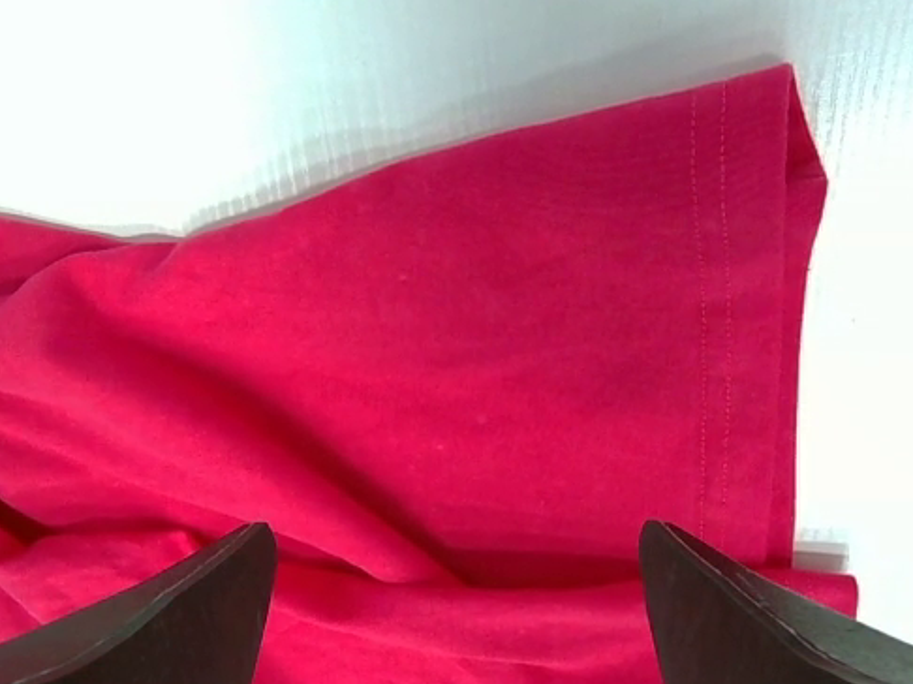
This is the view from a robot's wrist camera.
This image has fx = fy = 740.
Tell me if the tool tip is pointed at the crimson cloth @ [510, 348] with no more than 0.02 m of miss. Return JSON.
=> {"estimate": false}
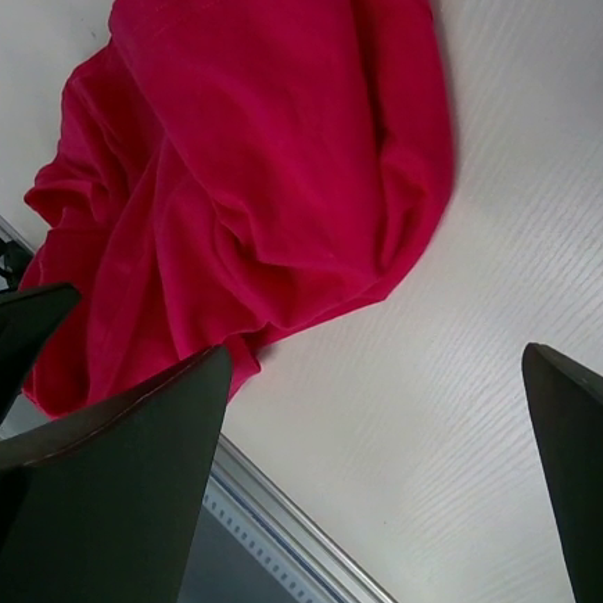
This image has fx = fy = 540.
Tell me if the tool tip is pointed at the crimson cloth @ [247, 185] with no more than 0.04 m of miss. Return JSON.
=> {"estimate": false}
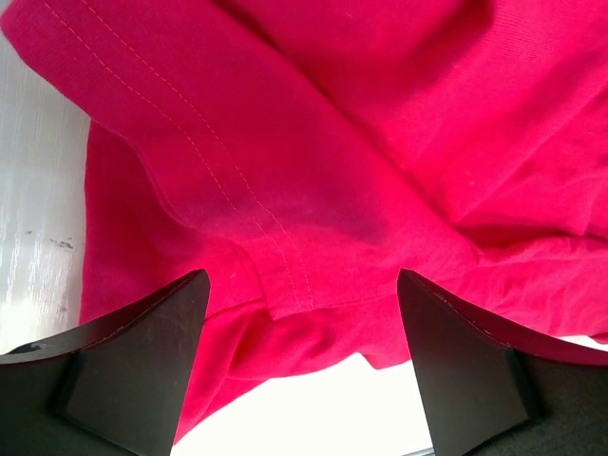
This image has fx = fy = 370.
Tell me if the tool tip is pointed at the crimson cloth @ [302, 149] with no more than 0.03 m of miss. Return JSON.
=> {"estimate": false}
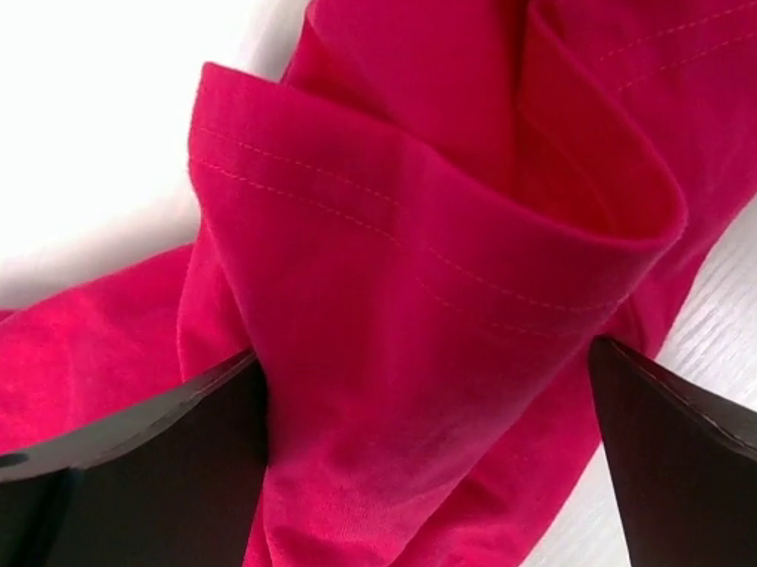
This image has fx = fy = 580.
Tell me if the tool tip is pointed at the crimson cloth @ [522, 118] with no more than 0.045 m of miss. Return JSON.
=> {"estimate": false}
